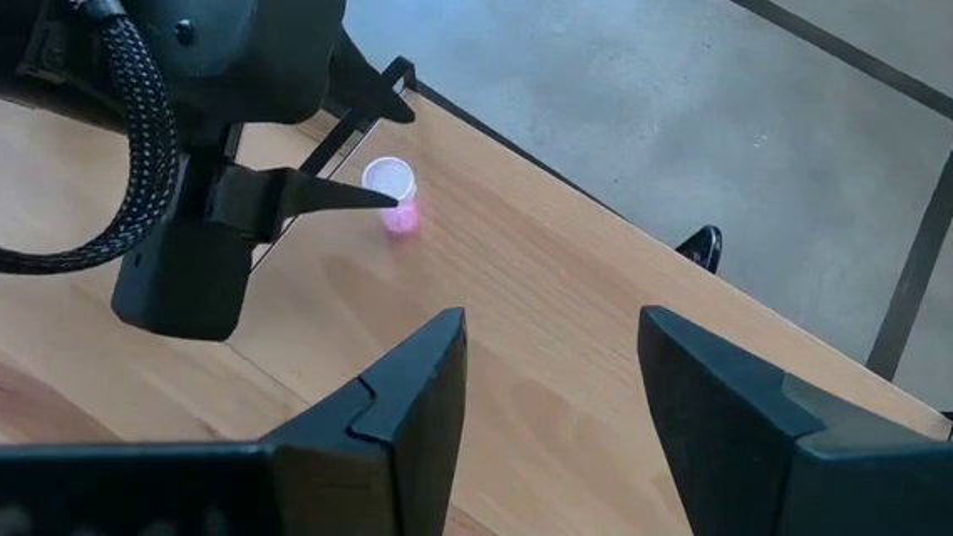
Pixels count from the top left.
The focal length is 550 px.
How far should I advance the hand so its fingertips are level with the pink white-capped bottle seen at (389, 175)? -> Looks like 18 centimetres.
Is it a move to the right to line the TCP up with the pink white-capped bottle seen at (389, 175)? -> no
